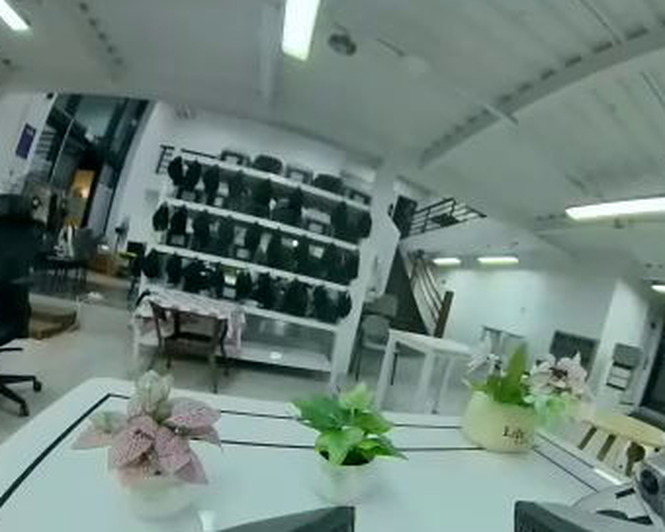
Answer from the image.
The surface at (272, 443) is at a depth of 1 ft.
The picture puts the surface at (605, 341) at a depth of 10 ft.
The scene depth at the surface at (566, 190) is 10 ft.
